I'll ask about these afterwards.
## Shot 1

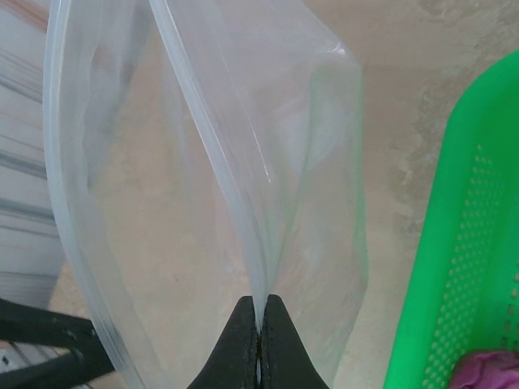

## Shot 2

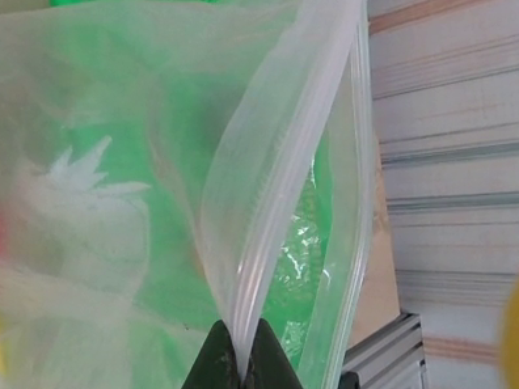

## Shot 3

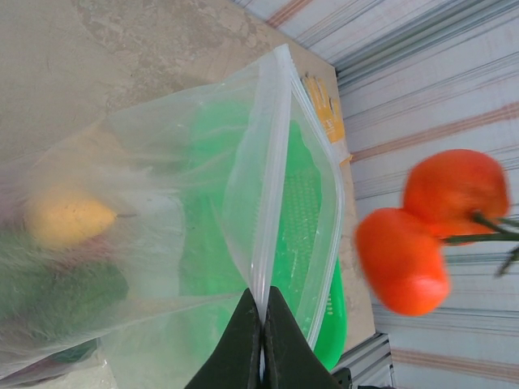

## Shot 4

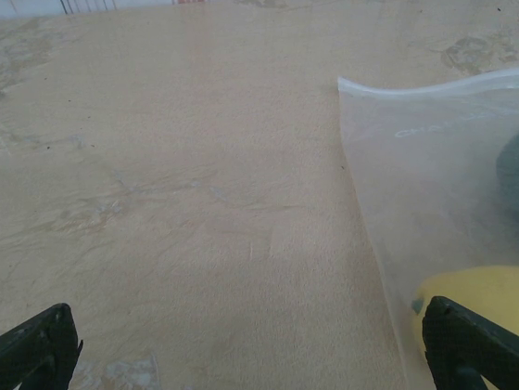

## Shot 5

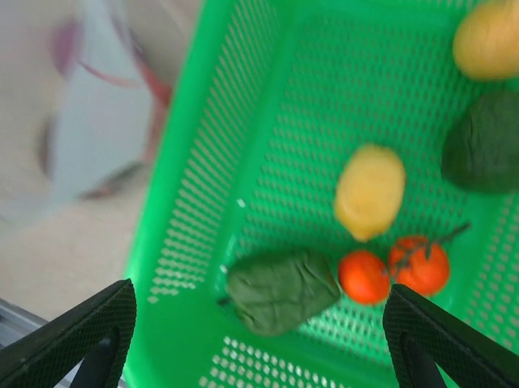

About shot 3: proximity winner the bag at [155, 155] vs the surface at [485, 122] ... The bag at [155, 155].
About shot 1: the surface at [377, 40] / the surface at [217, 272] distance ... 12.1 inches.
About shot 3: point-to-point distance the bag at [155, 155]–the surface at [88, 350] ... 8.9 inches.
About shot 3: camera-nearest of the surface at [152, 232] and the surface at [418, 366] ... The surface at [152, 232].
